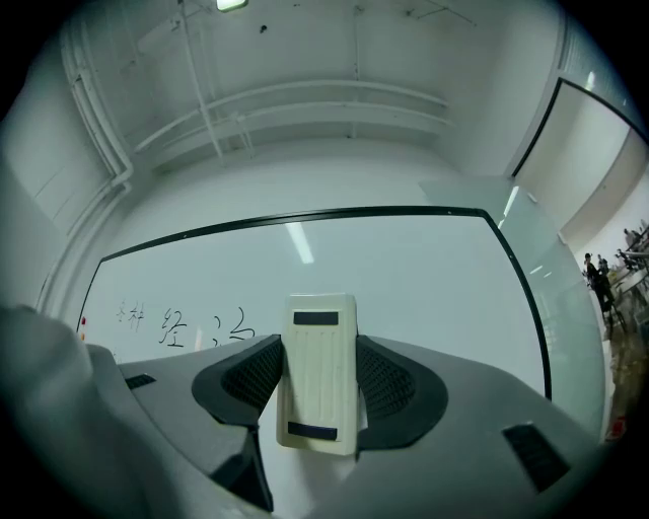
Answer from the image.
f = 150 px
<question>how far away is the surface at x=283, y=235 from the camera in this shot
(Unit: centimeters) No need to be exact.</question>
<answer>~20 centimeters.</answer>
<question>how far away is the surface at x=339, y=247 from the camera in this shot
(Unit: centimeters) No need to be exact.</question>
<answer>~19 centimeters.</answer>
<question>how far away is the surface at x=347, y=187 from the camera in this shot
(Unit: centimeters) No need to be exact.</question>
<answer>~90 centimeters.</answer>
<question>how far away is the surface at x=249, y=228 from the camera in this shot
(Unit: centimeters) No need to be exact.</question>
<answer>~22 centimeters.</answer>
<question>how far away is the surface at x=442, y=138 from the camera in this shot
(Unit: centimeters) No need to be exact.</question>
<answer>~121 centimeters.</answer>
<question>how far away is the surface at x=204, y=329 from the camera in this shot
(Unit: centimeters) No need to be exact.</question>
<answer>~14 centimeters.</answer>
